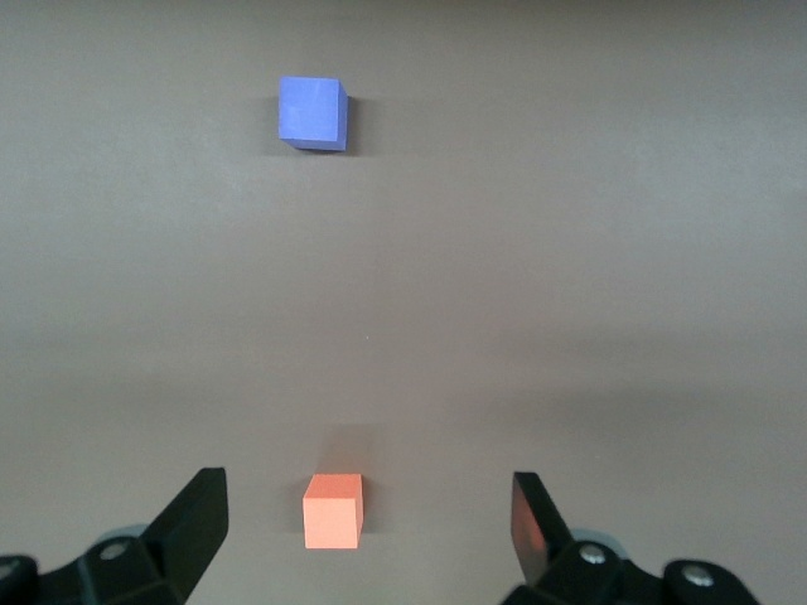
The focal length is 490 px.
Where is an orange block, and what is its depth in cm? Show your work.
Pixel: (332, 501)
Endpoints: (332, 474), (332, 547)
Size in pixels = 547 - 474 = 73 px
Actual size: about 8.3 cm
Distance = focal length * actual size / size in pixels = 490 * 8.3 / 73 = 55.7 cm
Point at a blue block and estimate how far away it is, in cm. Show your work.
Pixel: (312, 122)
Endpoints: (279, 114), (347, 114)
Size in pixels = 347 - 279 = 68 px
Actual size: about 6.9 cm
Distance = focal length * actual size / size in pixels = 490 * 6.9 / 68 = 49.7 cm
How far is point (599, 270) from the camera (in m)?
0.564
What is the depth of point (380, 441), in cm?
60.3
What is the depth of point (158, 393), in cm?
59.7
